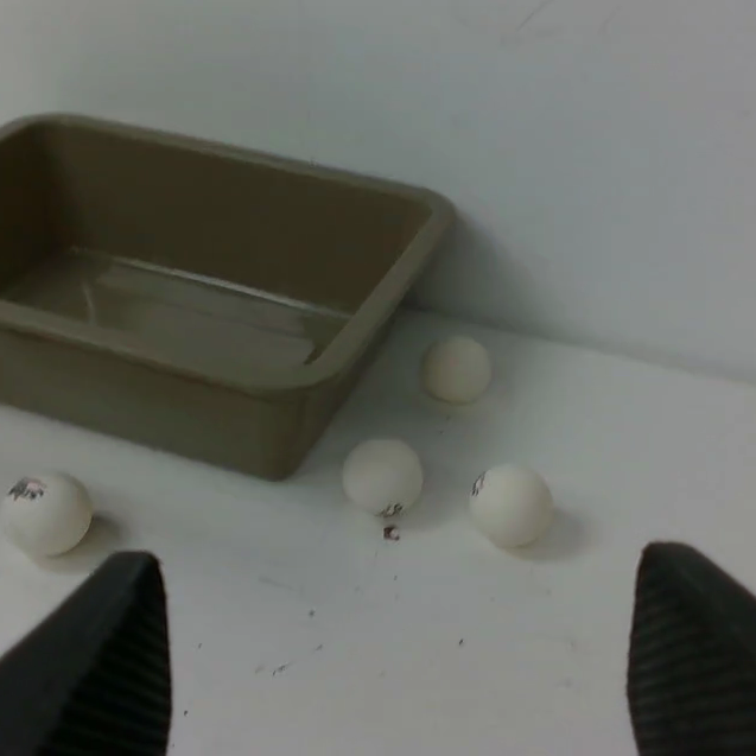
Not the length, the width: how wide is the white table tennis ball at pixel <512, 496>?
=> around 1.5 inches
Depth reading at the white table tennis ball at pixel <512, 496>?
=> around 20.0 inches
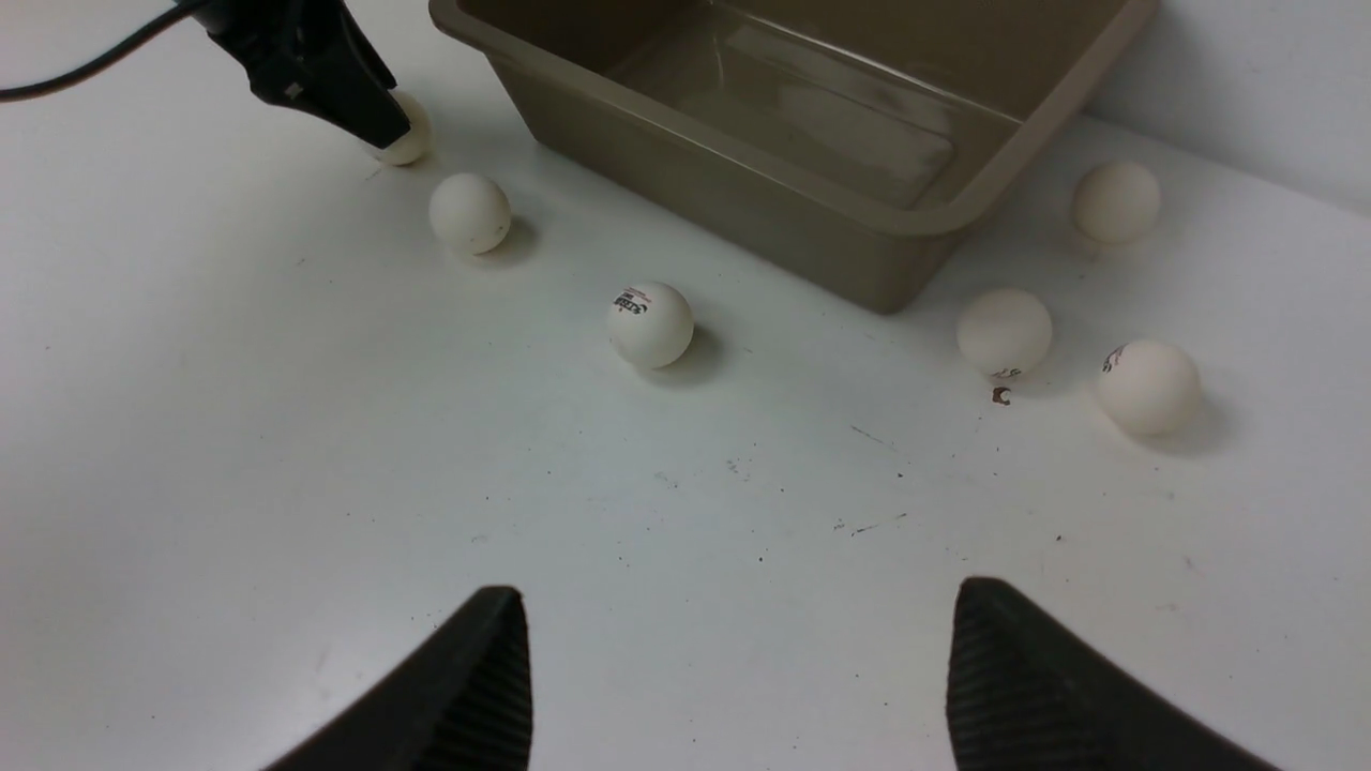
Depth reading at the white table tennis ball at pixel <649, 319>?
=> around 17.0 inches
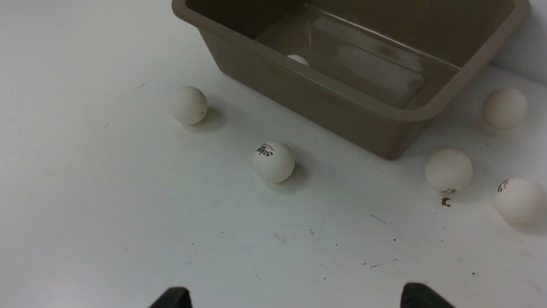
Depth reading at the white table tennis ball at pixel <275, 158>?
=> around 17.0 inches
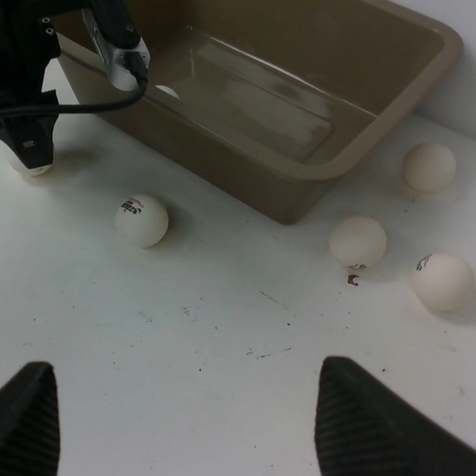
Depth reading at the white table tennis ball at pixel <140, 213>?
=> around 17.1 inches
